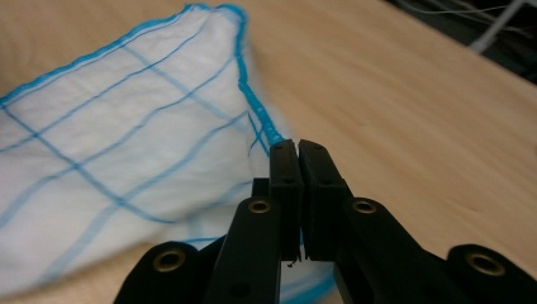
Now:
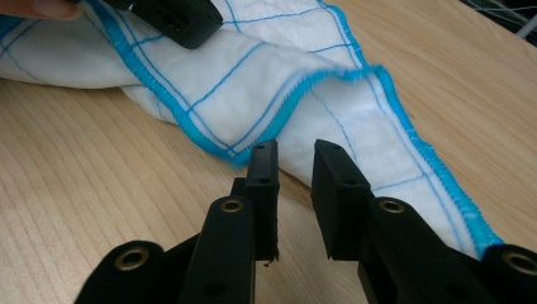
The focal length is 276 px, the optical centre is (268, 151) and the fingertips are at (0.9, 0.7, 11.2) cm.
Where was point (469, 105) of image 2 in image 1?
[414, 111]
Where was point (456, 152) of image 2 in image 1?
[402, 154]
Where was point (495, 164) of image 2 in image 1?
[438, 162]
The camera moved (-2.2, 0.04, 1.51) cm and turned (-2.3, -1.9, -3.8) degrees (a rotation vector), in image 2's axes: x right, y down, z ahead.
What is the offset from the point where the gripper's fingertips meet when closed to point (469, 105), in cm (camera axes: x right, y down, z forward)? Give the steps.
Same point in image 1: (414, 111)
Lens distortion: small
With the camera's turn undone = (414, 111) rotated by (2.3, 1.9, 3.8) degrees = (430, 109)
Disparity in x = 430 − 469 = -39 px
Pixels from centre = 430 − 268 = 162 px
Depth = (focal length × move right − pixels from centre × move ahead) ÷ disparity = (276 × (-2.2) − 162 × 1.51) ÷ (-39) = (-607.2 − 244.62) ÷ (-39) = -851.82 ÷ (-39) = 21.8 cm
Right of the camera ≈ 16.1 cm
Down from the camera ≈ -3.7 cm
Offset = (right, down, depth) − fingertips = (16.1, -3.7, 21.8) − (0.9, 0.7, 11.2) = (15.2, -4.4, 10.6) cm
Between the fingers? no
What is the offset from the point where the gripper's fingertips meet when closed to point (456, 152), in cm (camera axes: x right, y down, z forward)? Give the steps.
Same point in image 1: (402, 154)
Lens distortion: small
With the camera's turn undone = (402, 154) rotated by (2.3, 1.9, 3.8) degrees = (413, 152)
Disparity in x = 413 − 456 = -43 px
Pixels from centre = 413 − 268 = 145 px
Depth = (focal length × move right − pixels from centre × move ahead) ÷ disparity = (276 × (-2.2) − 145 × 1.51) ÷ (-43) = (-607.2 − 218.95) ÷ (-43) = -826.15 ÷ (-43) = 19.2 cm
Right of the camera = (x − centre x) × depth ÷ focal length = (456 − 268) × 19.2 ÷ 276 = 13.1 cm
Down from the camera = (y − centre y) × depth ÷ focal length = (152 − 151) × 19.2 ÷ 276 = 0.1 cm
Offset = (right, down, depth) − fingertips = (13.1, 0.1, 19.2) − (0.9, 0.7, 11.2) = (12.2, -0.6, 8.0) cm
Between the fingers? no
